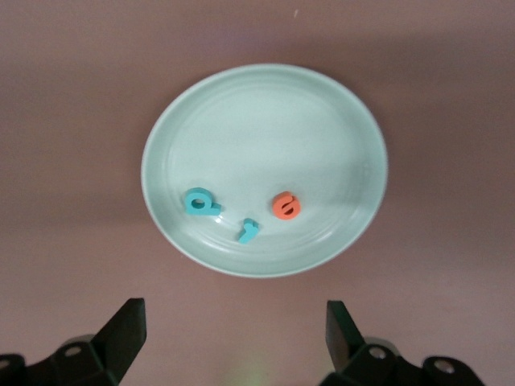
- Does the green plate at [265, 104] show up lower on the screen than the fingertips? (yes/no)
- No
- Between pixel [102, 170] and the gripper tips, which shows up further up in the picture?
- Pixel [102, 170]
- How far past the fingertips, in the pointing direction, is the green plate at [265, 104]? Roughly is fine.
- 9 cm
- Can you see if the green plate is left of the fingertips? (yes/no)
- No
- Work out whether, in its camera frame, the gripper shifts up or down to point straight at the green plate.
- Up
